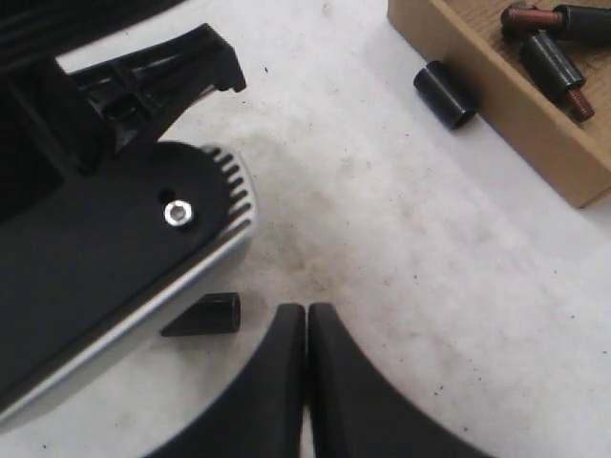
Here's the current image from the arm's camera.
camera to the loose sleeve seen at [446, 93] distance pls Answer: The loose sleeve seen at [446, 93] is at a depth of 24.1 centimeters.
Camera-to-box wall seen at [496, 109] range? Answer: The z-distance from the camera to the box wall seen at [496, 109] is 23.5 centimeters.
Depth of the surface at [434, 284] from the viewer? Answer: Relative to the camera, the surface at [434, 284] sits at a depth of 22.1 centimeters.
I'm wondering how far the box wall seen at [496, 109] is from the surface at [333, 18]. Answer: The distance from the surface at [333, 18] to the box wall seen at [496, 109] is 11.2 centimeters.
Which has the lower depth value, the surface at [552, 217] or the surface at [338, 332]? Answer: The surface at [552, 217] and the surface at [338, 332] differ in depth, and the closer of them is the surface at [338, 332].
what is distance of the surface at [154, 166] to the camera Answer: The surface at [154, 166] has a depth from the camera of 9.5 centimeters.
